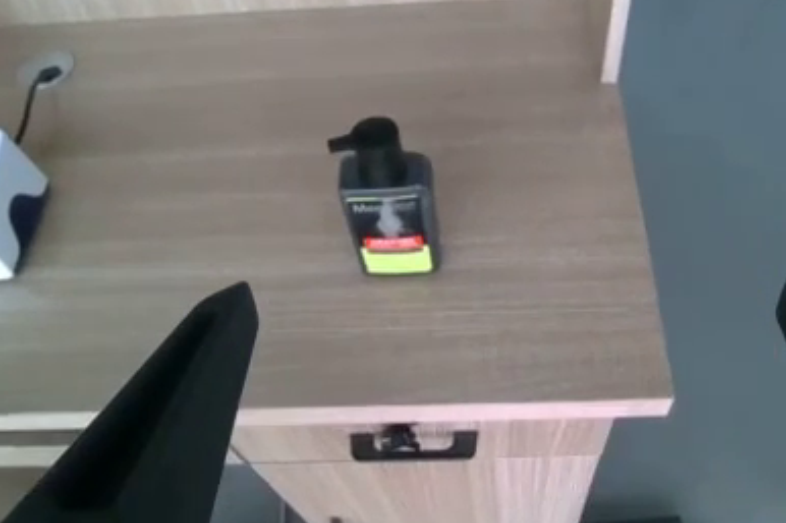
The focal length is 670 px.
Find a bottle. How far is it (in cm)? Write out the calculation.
Position in the image: (385, 173)
Edge pixels: (342, 208), (430, 188)
Apparent span = √((430 - 342)² + (208 - 188)²) = 90 px
True span ≈ 6.2 cm
Distance from the camera = focal length × true span / apparent span = 670 × 6.2 / 90 = 46.2 cm
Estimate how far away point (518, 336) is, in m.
0.496
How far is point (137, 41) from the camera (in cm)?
71.1
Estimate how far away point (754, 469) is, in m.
1.170
